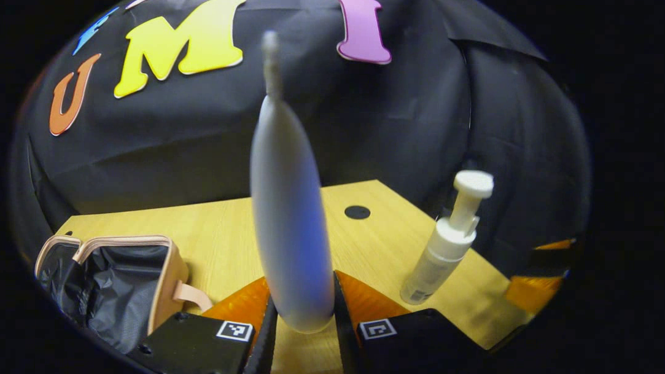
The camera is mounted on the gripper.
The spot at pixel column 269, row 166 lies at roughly 2.9 inches from the camera.
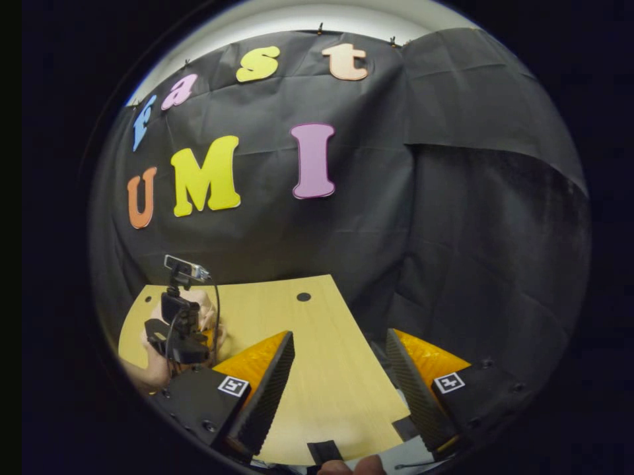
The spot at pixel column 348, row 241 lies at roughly 35.8 inches from the camera.
